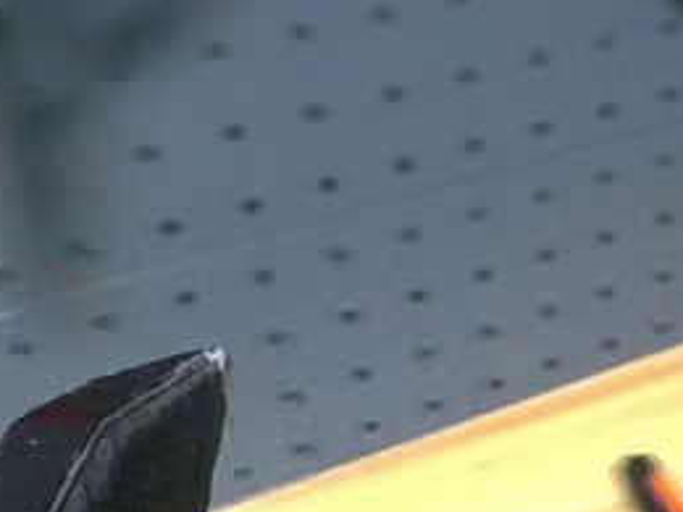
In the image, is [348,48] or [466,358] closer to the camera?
[348,48]

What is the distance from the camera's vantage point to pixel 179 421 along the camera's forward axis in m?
0.09

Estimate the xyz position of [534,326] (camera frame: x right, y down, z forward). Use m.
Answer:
(0.073, 0.027, 0.391)

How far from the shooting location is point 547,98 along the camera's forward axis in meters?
0.34

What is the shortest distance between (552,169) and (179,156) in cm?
12.9

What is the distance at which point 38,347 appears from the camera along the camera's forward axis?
32.8 cm

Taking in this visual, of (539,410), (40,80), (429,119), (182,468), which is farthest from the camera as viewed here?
(539,410)

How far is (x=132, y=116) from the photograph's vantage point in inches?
11.61

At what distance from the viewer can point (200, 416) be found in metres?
0.10

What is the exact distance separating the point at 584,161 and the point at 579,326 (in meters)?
0.07

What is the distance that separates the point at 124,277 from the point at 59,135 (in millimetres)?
52

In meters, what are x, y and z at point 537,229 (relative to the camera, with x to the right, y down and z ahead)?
(0.070, -0.010, 0.369)

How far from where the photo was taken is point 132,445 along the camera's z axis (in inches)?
3.20

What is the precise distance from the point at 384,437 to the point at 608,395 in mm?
86

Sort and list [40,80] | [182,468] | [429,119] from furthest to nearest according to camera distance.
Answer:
[429,119] → [40,80] → [182,468]

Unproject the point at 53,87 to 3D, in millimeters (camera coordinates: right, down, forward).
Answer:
(-74, -44, 283)

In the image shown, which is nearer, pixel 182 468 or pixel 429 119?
pixel 182 468

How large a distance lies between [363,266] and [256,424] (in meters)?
0.07

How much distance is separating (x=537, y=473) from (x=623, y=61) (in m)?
0.15

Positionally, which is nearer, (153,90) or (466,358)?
(153,90)

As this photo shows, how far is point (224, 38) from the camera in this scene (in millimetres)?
292

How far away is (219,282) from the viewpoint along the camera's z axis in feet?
1.11

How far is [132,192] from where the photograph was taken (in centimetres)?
30.8
